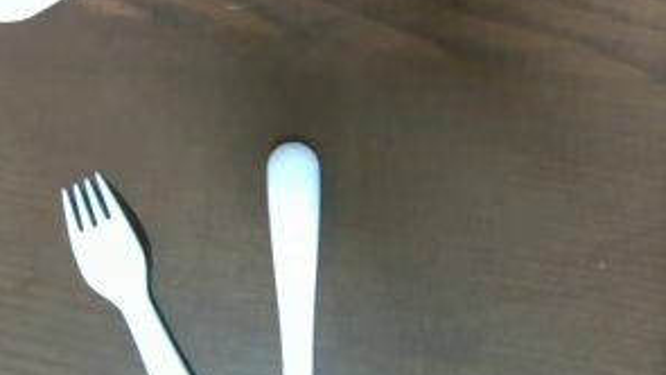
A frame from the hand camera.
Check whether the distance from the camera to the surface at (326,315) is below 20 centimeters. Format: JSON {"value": false}
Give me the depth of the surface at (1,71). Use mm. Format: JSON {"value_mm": 320}
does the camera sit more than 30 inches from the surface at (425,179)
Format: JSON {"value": false}
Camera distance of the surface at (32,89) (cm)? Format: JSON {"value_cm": 31.9}
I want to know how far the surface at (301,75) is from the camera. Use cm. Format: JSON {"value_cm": 32.2}
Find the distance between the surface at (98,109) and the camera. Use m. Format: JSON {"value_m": 0.318}
